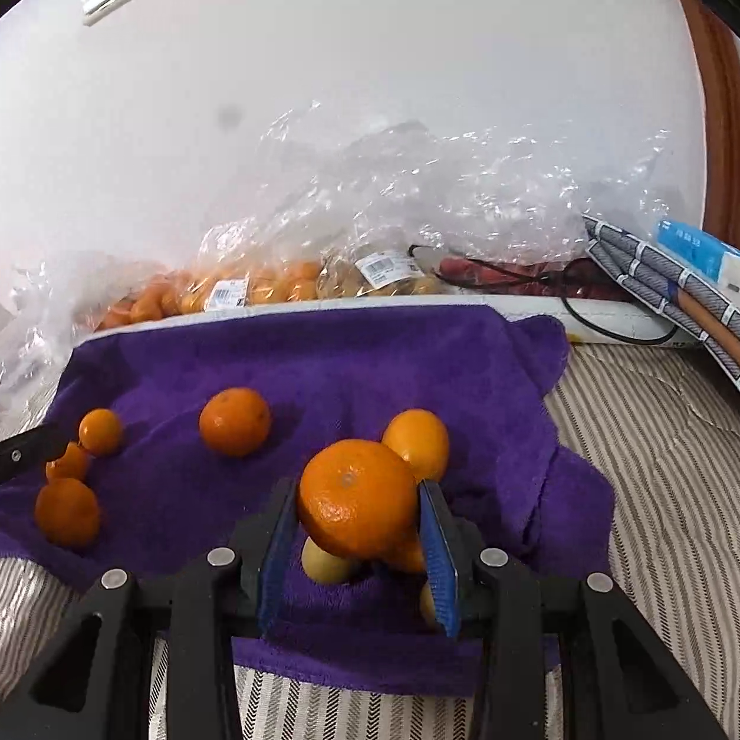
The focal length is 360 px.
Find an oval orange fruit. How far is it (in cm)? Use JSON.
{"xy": [358, 505], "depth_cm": 10.2}
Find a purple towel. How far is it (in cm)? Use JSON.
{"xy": [335, 374], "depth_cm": 23.9}
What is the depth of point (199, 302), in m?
0.350
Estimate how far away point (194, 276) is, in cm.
38.3
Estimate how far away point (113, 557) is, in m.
0.148
